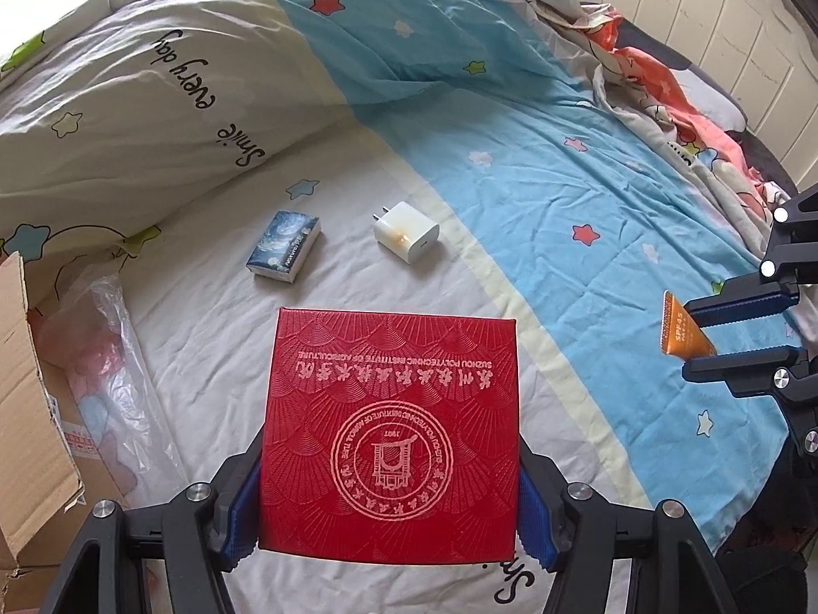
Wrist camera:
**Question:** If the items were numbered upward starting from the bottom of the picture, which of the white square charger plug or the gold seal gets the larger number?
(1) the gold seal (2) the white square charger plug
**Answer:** (2) the white square charger plug

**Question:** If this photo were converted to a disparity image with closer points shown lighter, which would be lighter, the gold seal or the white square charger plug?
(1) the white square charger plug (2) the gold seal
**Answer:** (2) the gold seal

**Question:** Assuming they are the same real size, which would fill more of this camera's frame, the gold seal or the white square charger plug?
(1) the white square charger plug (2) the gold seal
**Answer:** (2) the gold seal

